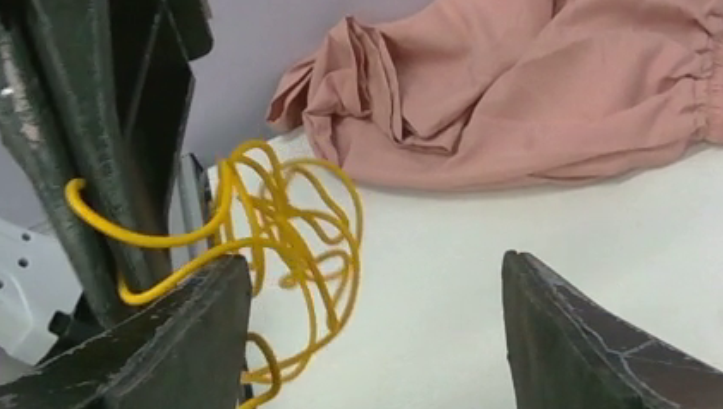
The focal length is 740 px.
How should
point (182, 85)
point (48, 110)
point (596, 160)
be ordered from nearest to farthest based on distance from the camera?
point (48, 110) → point (182, 85) → point (596, 160)

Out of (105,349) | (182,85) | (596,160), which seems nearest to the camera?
(105,349)

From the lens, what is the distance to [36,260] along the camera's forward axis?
1.433 ft

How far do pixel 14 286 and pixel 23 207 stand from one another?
1.260 feet

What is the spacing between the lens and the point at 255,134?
0.80 metres

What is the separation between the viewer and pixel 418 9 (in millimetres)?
755

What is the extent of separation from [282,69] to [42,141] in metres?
0.63

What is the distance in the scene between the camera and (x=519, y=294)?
0.13 meters

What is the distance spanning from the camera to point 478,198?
605 millimetres

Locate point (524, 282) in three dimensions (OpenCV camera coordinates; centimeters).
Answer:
(2.8, 1.3, 12.7)

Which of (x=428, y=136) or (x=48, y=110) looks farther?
(x=428, y=136)

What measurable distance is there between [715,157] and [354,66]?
0.33 meters

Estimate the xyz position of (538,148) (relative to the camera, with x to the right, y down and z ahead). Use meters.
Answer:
(0.139, -0.044, 0.579)

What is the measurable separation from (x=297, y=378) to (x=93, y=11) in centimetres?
43.1

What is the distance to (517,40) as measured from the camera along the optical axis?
65.5 cm

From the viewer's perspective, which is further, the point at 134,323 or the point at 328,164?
the point at 328,164

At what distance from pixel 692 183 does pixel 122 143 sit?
1.606 feet

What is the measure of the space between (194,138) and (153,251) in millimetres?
643

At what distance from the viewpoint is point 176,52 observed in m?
0.20

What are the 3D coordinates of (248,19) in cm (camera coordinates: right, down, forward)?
(-10.9, -17.9, 71.5)

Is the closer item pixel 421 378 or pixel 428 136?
pixel 421 378

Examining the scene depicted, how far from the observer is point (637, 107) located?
22.08 inches

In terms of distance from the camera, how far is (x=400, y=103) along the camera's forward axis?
681 millimetres
